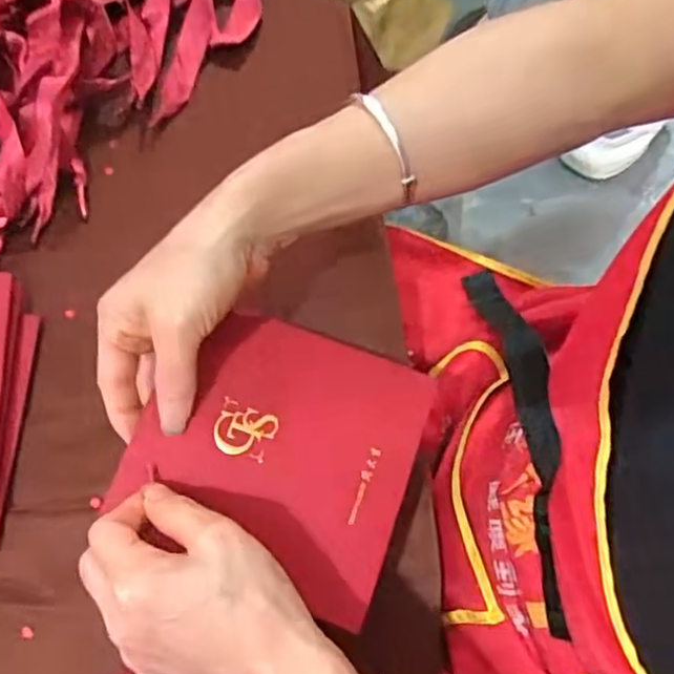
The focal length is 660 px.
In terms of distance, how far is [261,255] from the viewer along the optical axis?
1.066 ft

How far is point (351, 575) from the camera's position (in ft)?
1.028

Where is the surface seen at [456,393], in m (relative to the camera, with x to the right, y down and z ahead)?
(0.078, 0.041, 0.470)

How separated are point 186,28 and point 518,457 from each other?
0.345 metres

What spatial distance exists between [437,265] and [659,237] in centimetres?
36.0

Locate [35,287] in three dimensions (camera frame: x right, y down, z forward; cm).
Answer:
(-18.7, -3.1, 38.7)

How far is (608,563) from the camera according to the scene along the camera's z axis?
221mm

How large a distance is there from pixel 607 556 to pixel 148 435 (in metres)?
0.203

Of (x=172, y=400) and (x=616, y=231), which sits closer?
(x=172, y=400)

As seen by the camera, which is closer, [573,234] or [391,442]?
[391,442]

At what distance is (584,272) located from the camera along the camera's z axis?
1059 mm

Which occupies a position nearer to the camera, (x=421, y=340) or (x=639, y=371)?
(x=639, y=371)

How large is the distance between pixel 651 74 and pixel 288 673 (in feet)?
0.951

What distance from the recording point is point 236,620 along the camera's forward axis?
0.242m

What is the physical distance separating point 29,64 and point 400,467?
328 mm

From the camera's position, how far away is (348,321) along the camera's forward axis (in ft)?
1.534

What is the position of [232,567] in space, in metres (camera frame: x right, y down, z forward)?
(-0.042, 0.091, 0.249)

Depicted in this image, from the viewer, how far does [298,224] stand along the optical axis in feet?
1.061

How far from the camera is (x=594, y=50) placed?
32.1cm

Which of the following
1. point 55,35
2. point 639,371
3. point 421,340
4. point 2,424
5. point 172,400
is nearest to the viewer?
point 639,371

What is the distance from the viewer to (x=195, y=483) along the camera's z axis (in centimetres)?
31.5

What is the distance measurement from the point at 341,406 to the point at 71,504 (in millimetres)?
161

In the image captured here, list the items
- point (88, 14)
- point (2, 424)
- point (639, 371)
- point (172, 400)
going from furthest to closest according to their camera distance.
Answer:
point (88, 14) > point (2, 424) > point (172, 400) > point (639, 371)
